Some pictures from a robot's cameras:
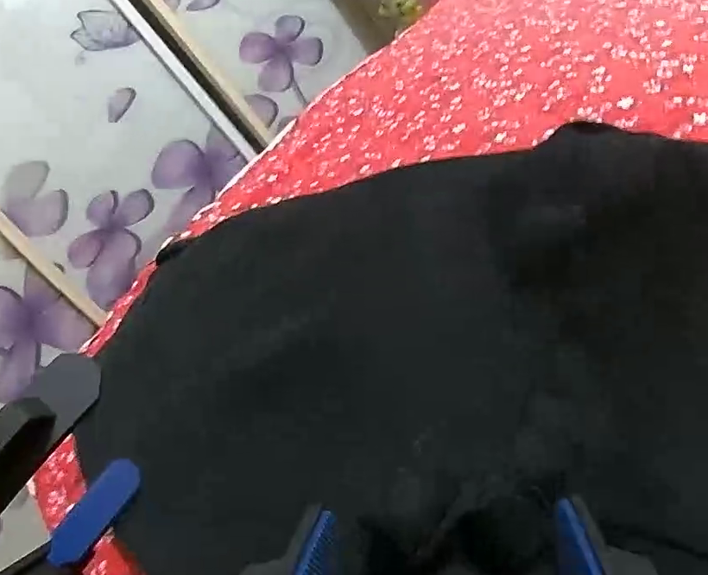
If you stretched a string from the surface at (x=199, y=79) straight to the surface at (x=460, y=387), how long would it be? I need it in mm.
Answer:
Approximately 1731 millimetres
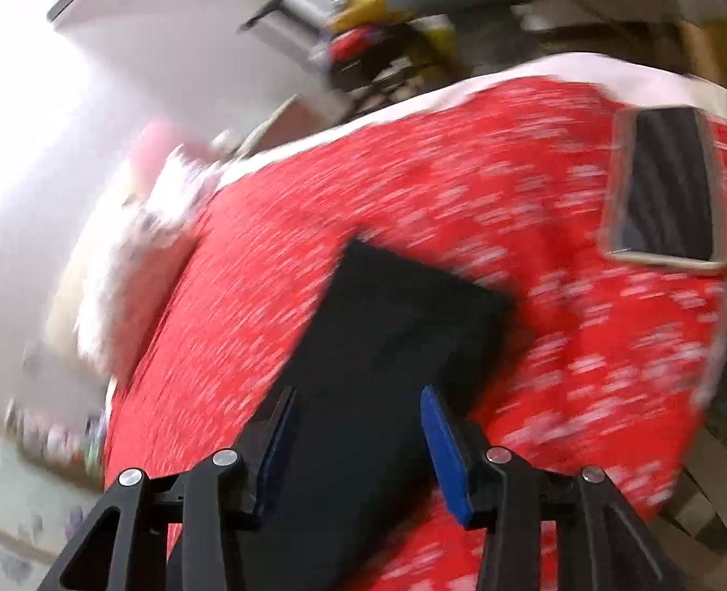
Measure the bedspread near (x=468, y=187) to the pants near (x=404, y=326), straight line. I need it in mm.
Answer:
Approximately 113 millimetres
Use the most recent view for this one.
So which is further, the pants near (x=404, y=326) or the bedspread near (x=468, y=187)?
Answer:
The bedspread
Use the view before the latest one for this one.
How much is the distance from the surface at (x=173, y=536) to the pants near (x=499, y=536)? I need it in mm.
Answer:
Approximately 142 millimetres
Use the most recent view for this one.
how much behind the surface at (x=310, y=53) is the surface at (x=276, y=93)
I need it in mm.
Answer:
Approximately 331 millimetres
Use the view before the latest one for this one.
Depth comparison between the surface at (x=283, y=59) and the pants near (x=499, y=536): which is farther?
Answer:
The surface at (x=283, y=59)
